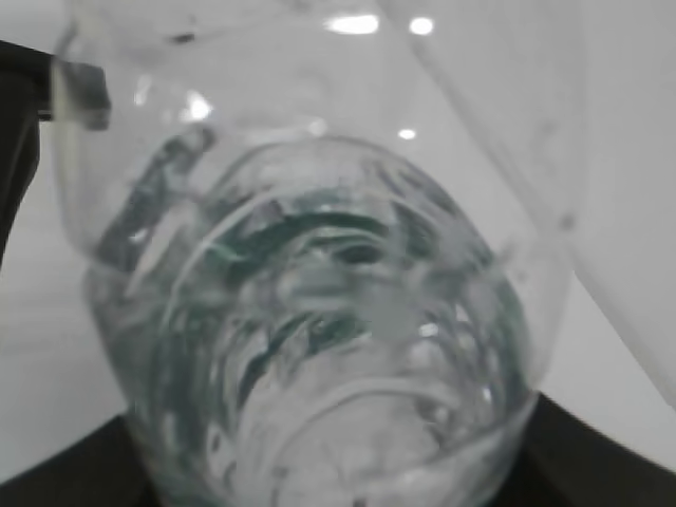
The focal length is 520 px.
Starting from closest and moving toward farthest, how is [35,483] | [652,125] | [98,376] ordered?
1. [35,483]
2. [98,376]
3. [652,125]

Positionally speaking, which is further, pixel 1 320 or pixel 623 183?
pixel 623 183

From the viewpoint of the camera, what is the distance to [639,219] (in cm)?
47.1

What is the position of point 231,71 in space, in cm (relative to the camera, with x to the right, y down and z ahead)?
(-7.9, -12.0, 38.2)

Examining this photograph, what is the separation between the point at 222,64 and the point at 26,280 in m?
0.203

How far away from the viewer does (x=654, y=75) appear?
0.439 m

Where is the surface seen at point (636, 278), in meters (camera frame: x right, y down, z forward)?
(0.273, 0.040, 0.481)

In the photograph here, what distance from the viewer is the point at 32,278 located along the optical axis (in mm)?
361

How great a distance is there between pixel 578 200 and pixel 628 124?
0.276 ft

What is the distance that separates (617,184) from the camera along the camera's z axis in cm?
48.5

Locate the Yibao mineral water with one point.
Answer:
(318, 337)

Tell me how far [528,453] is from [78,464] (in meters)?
0.059

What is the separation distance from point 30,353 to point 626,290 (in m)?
0.493

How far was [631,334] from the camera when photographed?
494mm

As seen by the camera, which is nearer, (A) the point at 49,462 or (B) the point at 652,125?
(A) the point at 49,462

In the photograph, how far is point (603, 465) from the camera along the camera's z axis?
6.7 cm

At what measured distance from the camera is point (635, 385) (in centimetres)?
48.6

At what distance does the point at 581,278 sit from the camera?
21.07 inches
